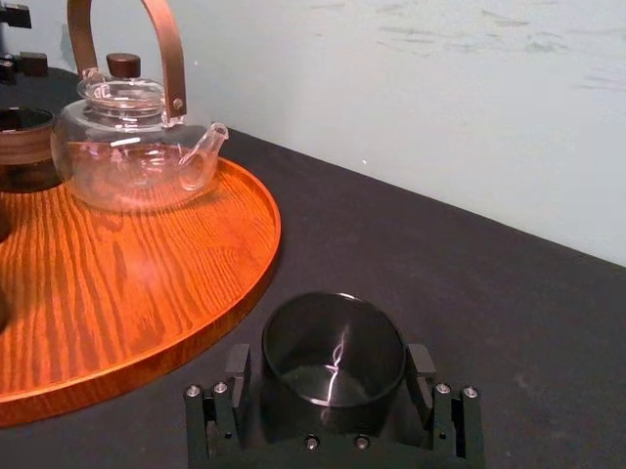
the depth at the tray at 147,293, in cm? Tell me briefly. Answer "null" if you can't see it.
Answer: 26.5 centimetres or so.
